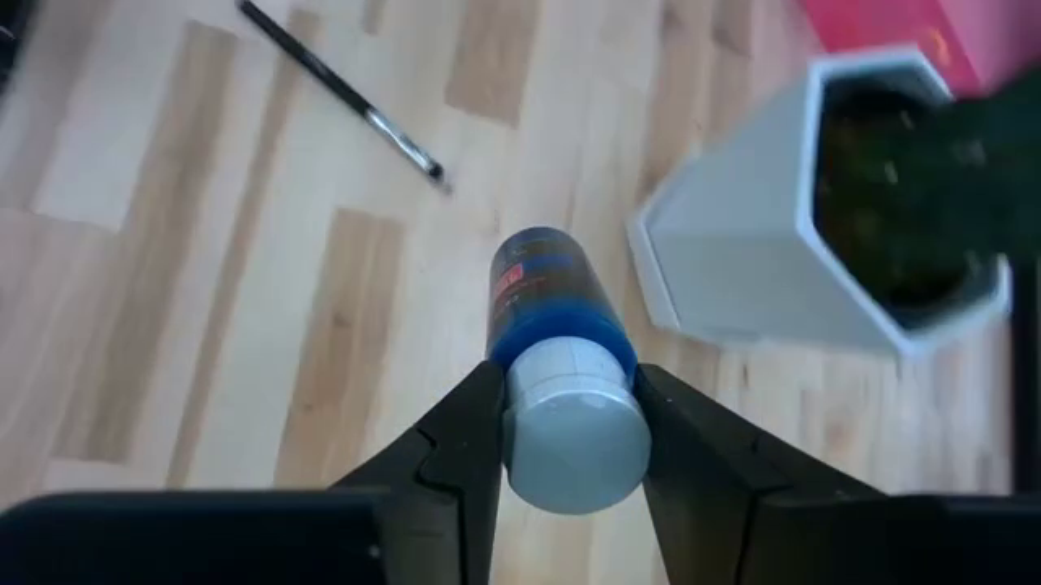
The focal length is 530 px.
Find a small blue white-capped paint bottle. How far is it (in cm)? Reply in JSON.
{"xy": [576, 433], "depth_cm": 8.9}
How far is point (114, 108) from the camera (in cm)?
24.4
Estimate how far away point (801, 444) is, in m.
0.37
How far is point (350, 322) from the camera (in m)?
0.27
